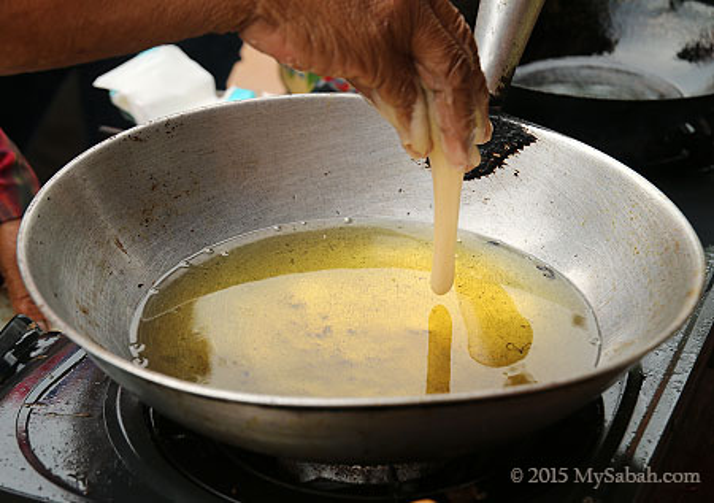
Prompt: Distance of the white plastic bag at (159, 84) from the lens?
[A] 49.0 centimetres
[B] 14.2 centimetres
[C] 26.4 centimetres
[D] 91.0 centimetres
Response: [D]

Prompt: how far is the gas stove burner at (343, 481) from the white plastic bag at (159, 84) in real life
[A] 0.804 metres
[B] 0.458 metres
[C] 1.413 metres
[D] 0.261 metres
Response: [B]

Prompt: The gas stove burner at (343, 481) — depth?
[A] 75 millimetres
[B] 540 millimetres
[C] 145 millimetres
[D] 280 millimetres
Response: [B]

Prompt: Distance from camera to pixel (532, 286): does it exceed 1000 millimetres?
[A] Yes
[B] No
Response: [B]

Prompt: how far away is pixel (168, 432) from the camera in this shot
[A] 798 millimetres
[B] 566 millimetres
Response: [B]

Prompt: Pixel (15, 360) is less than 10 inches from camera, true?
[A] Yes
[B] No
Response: [B]

